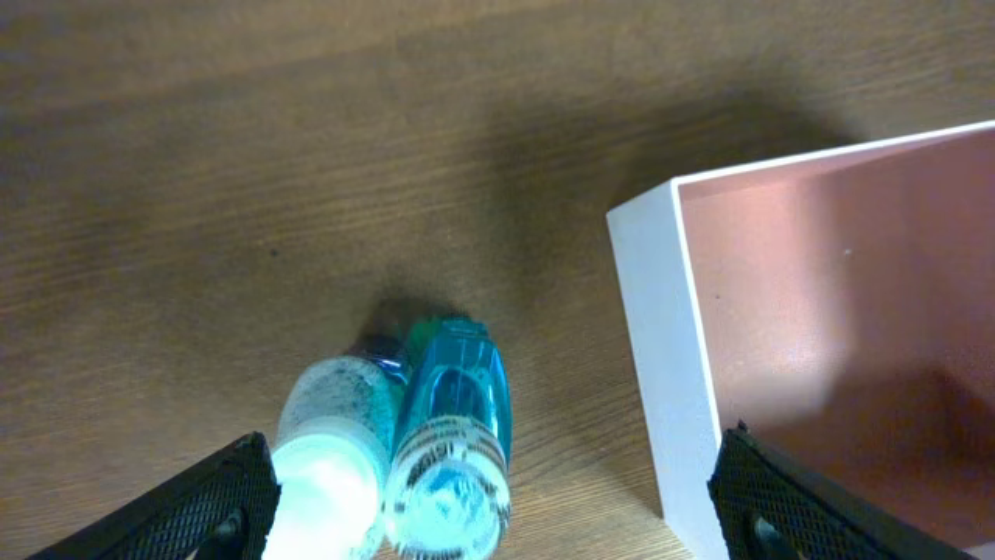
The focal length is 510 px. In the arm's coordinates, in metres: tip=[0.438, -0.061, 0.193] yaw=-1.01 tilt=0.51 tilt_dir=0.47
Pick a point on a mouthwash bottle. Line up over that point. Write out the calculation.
Mouthwash bottle: at (446, 506)
Spot straight below the gripper: (485, 402)
Error right in the picture ~ -0.009 m
Error up in the picture ~ -0.019 m
Picture right, in the arm's axes = (cos(yaw), sin(yaw)) = (cos(-1.01), sin(-1.01)) = (0.532, -0.847)
Picture up, in the arm's axes = (-sin(yaw), cos(yaw)) = (0.847, 0.532)
Move = error right * picture right + error up * picture up = -0.009 * (0.532, -0.847) + (-0.019) * (0.847, 0.532) = (-0.021, -0.002) m
New position = tip + move = (0.438, -0.061) + (-0.021, -0.002) = (0.417, -0.063) m
Length of the move = sqrt((-0.021)**2 + (-0.002)**2) = 0.021 m
Lined up before the move (within 0.02 m)? 0.021 >= 0.02, so no
